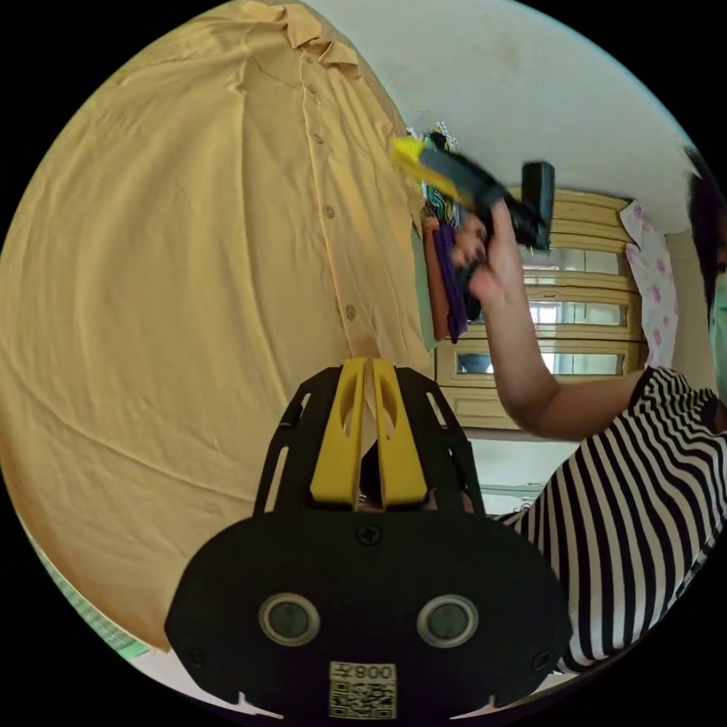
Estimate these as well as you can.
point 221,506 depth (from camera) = 105 mm
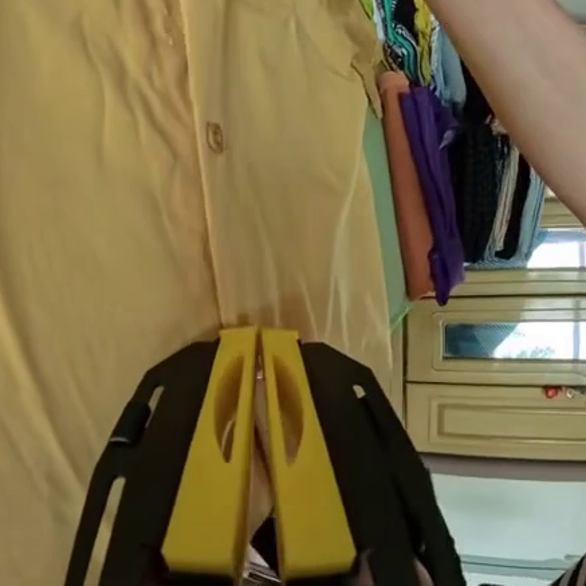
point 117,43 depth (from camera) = 123 mm
